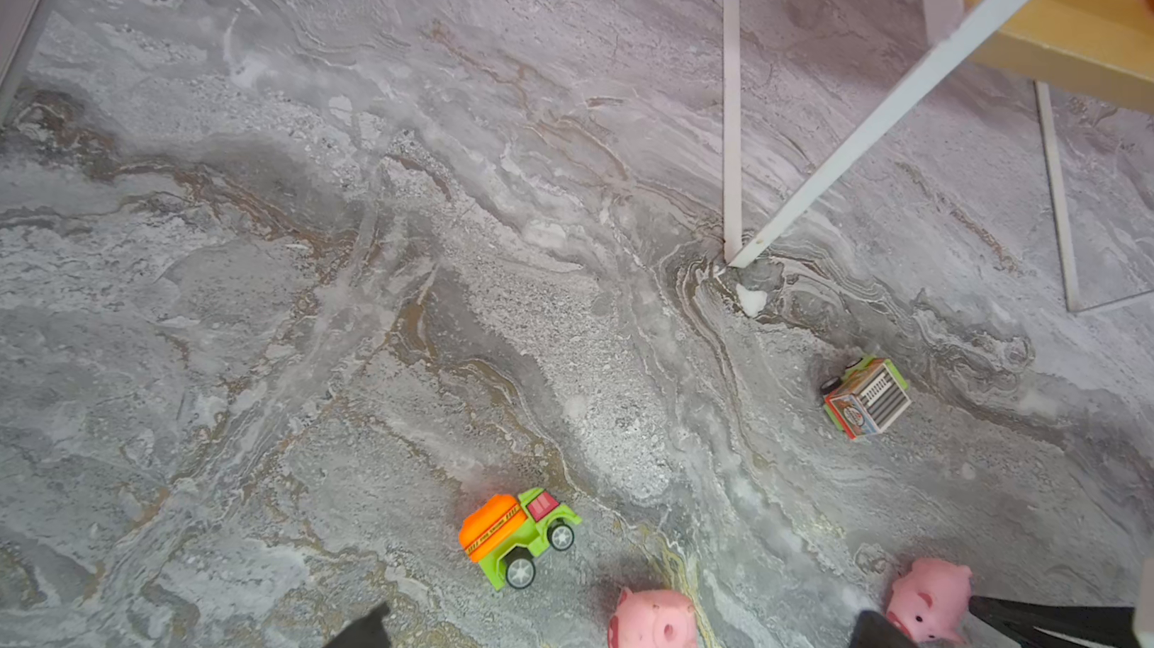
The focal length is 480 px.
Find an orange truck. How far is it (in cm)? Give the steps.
Pixel: (512, 528)
Endpoints: (488, 500), (540, 555)
Span in pixels = sqrt((540 - 488)**2 + (555 - 500)**2) = 76 px
Physical span ~ 3.2 cm
Depth = focal length * physical span / span in pixels = 480 * 3.2 / 76 = 20.2 cm
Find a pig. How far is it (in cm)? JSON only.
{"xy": [928, 602], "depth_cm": 26.7}
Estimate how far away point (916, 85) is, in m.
0.162
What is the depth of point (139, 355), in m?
0.213
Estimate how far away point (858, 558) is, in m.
0.280
